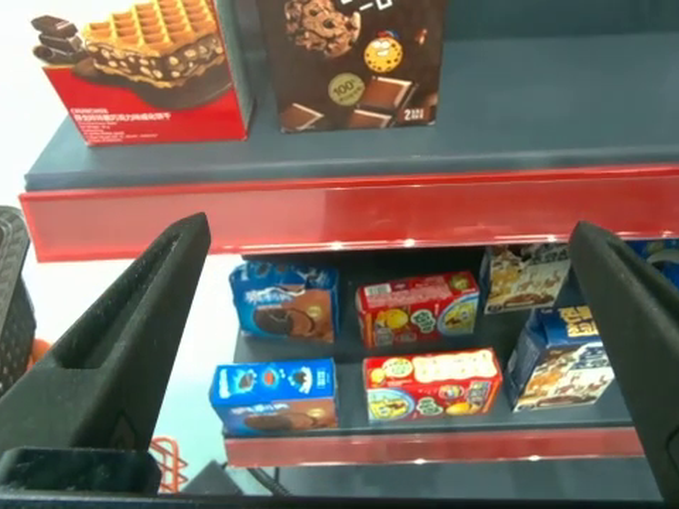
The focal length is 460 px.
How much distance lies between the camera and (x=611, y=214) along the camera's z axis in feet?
0.786

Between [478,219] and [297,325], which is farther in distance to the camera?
[297,325]

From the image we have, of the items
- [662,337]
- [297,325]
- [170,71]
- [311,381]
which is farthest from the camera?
[297,325]

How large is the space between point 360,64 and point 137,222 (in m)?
0.142

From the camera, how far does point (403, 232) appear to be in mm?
247

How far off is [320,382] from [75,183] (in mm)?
321

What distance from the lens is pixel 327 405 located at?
0.489 m

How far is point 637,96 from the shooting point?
0.876ft

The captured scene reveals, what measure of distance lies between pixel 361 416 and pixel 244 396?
142 millimetres

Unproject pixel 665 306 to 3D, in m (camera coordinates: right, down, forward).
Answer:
(0.068, 0.011, 0.094)

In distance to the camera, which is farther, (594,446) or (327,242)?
(594,446)

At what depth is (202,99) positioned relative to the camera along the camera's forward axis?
9.55 inches

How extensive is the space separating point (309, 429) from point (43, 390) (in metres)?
0.485

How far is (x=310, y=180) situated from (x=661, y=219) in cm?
18.7

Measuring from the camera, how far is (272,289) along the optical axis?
567 mm

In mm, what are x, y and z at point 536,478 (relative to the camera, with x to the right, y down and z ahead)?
(239, 271, 545)

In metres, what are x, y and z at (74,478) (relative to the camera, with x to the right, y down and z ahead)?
(-0.038, 0.032, 0.066)

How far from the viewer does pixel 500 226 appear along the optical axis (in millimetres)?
244

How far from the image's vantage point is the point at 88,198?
0.244 meters

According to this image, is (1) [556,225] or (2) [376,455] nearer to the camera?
(1) [556,225]

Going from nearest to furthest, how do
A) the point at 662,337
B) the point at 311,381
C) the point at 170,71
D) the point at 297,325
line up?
the point at 662,337, the point at 170,71, the point at 311,381, the point at 297,325

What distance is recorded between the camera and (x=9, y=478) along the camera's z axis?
0.062 metres

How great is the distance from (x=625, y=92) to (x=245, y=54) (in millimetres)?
226
